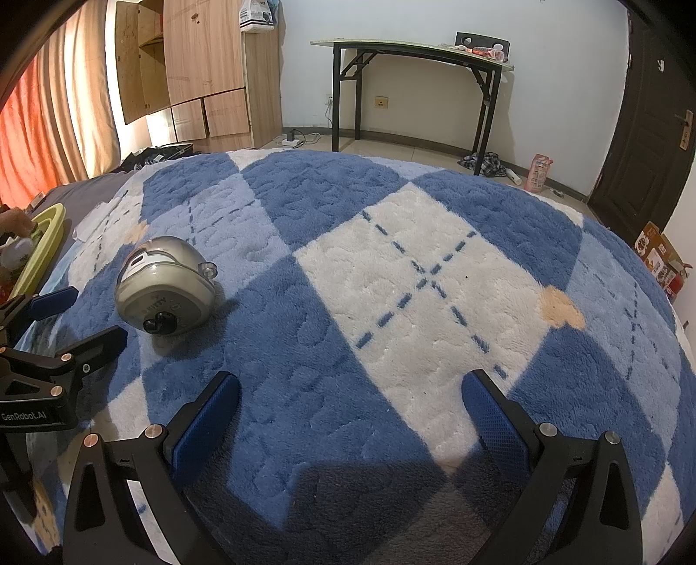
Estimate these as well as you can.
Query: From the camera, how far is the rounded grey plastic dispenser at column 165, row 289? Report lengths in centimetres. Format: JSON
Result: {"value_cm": 9.6}
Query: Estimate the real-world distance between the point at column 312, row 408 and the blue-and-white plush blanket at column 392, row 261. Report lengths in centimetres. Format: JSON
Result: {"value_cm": 8.6}
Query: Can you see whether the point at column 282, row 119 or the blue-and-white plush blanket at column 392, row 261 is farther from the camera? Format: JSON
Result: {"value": "point at column 282, row 119"}
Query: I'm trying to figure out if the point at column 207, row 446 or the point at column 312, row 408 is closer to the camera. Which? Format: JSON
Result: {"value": "point at column 207, row 446"}
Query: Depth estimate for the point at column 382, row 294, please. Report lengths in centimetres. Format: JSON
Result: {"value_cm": 13.1}
